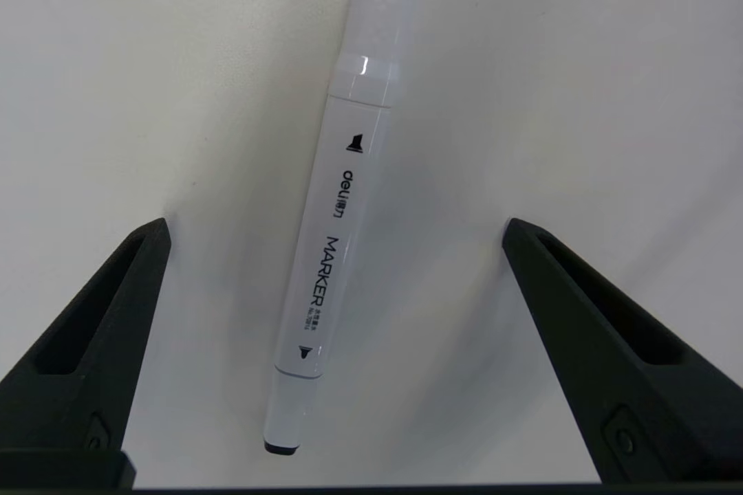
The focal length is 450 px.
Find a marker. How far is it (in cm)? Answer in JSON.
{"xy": [362, 91], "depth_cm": 10.2}
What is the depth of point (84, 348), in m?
0.08
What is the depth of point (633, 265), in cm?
12.4
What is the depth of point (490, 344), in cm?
13.9
